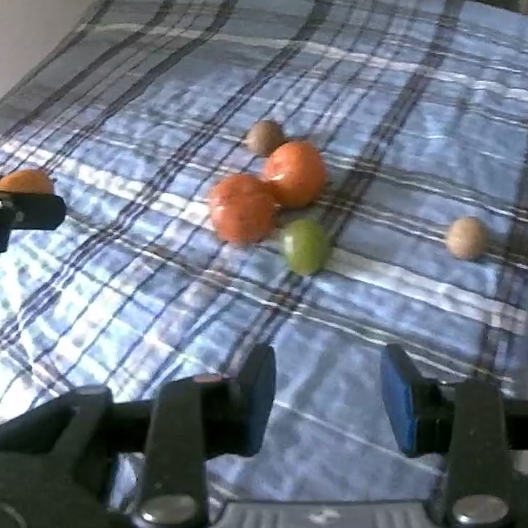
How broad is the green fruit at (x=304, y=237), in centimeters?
2.4 cm
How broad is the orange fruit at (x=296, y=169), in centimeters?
3.4 cm
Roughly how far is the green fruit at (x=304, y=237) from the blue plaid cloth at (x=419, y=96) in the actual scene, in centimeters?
18.8 cm
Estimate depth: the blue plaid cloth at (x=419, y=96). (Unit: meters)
0.404 m
